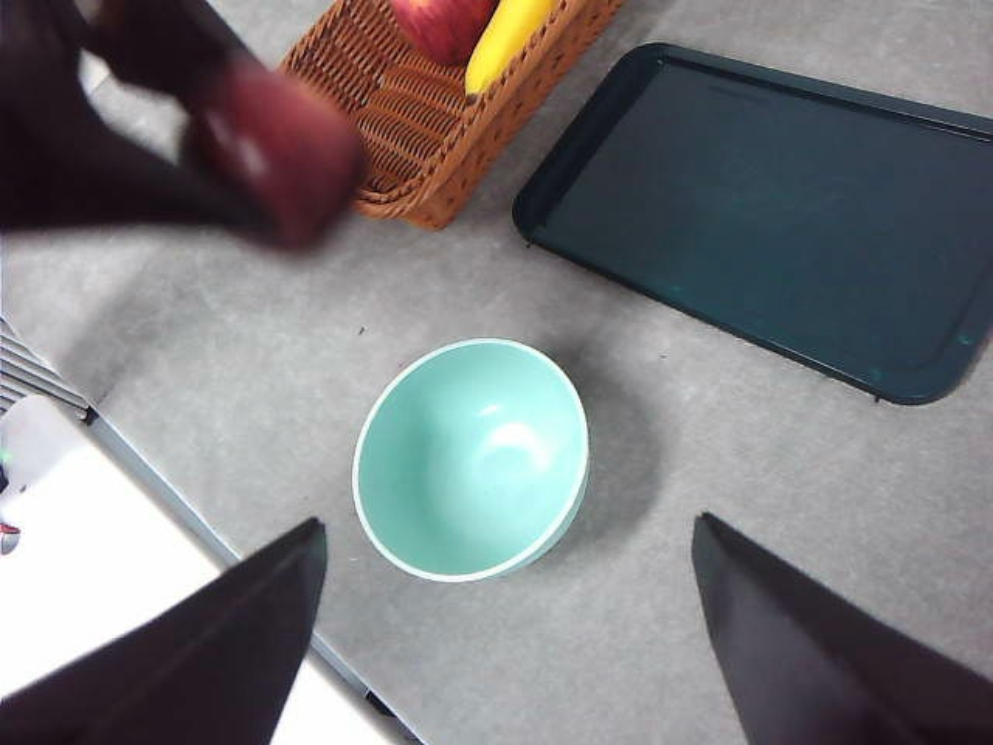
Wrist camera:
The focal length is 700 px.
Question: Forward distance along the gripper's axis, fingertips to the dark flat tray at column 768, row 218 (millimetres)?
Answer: about 286mm

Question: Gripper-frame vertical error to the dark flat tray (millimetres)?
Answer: up by 11mm

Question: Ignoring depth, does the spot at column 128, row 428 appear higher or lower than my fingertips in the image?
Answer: higher

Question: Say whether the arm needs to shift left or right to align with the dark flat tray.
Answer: right

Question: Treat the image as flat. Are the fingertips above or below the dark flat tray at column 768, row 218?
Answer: below

